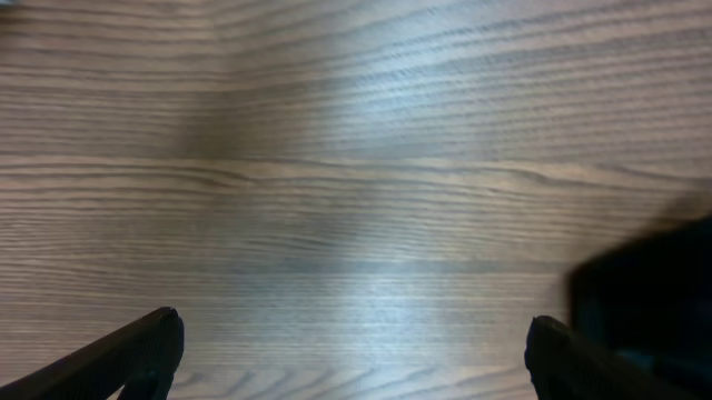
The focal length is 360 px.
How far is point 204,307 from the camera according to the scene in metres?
0.254

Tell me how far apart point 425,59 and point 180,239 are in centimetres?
19.5

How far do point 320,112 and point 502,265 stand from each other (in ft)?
0.549

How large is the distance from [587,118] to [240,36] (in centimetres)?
22.5

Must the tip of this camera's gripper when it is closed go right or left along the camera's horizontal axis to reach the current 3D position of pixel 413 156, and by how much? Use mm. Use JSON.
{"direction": "right", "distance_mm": 37}

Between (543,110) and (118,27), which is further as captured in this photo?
(543,110)

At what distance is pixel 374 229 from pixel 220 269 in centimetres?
10.8

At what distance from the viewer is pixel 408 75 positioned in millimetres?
220

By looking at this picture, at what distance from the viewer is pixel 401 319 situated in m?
0.268

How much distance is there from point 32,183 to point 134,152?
0.218 feet

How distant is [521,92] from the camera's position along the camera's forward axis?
0.228m

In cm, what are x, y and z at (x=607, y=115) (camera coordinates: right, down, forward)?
(16.6, -5.7, 23.6)

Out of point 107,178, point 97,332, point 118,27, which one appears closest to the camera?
point 118,27

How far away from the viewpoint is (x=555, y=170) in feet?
0.802

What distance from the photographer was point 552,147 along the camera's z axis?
0.240 meters

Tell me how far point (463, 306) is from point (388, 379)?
8.3cm

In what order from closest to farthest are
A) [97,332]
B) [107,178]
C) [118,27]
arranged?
[118,27] < [107,178] < [97,332]

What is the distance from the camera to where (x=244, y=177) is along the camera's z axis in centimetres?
23.0

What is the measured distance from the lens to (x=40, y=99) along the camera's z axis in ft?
0.686

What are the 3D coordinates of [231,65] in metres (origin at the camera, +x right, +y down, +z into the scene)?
(-0.074, -0.080, 0.212)

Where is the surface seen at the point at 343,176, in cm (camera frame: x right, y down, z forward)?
(-0.9, -1.6, 23.5)

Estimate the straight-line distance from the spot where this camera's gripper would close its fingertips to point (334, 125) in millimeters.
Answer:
154

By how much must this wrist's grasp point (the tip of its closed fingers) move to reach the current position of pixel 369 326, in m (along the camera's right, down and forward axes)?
(0.010, 0.059, 0.172)

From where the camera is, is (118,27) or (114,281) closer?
(118,27)

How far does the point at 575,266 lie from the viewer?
10.49 inches

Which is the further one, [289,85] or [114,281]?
[114,281]

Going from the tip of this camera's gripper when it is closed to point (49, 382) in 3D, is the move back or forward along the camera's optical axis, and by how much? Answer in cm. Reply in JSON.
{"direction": "back", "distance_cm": 3.8}
